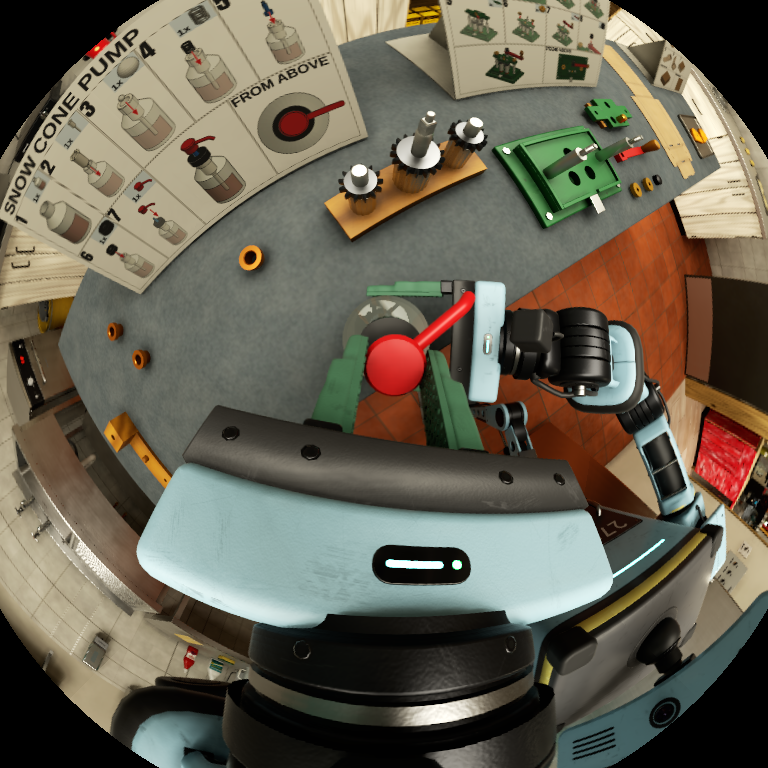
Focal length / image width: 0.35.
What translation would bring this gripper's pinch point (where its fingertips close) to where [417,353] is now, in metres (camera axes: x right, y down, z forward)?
(0.011, -0.001, -0.014)

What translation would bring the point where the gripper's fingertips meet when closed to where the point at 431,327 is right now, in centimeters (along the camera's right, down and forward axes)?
(1.9, -1.5, -1.4)

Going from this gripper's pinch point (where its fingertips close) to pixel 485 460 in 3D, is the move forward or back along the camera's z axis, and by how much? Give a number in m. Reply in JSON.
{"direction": "back", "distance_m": 0.084}

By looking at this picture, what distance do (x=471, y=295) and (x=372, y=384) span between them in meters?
0.074

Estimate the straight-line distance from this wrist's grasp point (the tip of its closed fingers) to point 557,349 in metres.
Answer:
0.159

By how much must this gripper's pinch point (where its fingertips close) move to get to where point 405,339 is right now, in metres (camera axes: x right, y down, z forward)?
(0.005, -0.008, -0.016)

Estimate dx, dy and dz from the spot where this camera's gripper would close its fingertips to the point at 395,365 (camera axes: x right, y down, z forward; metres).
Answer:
(0.000, 0.005, -0.013)

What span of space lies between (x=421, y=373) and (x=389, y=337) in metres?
0.025

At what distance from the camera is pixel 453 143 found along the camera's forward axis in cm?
20.4

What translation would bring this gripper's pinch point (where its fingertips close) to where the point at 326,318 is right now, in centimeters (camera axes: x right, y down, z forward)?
(-7.9, -6.8, 17.7)

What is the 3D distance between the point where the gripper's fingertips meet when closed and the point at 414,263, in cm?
21.2

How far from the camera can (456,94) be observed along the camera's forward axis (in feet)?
0.707

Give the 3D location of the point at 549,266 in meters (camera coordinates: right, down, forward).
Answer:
(0.241, -0.171, 0.313)

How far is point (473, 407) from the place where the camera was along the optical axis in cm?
116.0

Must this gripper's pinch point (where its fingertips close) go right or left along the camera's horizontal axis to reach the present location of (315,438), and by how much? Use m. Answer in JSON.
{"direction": "left", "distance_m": 0.023}

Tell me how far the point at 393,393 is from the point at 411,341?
1.15 inches

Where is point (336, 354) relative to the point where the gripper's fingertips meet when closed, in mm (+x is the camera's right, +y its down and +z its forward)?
(-68, -23, 191)

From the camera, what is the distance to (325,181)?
10.74 inches

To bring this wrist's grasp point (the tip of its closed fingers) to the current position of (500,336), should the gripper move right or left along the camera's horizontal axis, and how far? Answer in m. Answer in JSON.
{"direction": "right", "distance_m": 0.095}

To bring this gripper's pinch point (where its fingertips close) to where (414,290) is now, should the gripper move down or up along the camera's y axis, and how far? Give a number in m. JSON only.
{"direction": "up", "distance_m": 0.073}
